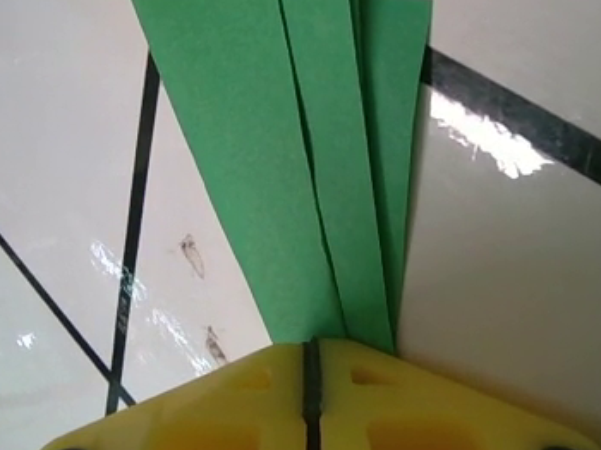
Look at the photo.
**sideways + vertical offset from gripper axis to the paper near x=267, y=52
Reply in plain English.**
To line the gripper up with the paper near x=267, y=52 in its own frame, it should move 0.006 meters left and 0.043 meters up.

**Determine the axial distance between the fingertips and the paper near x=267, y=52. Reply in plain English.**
For the fingertips to be even with the paper near x=267, y=52, the arm must advance 0.013 meters.

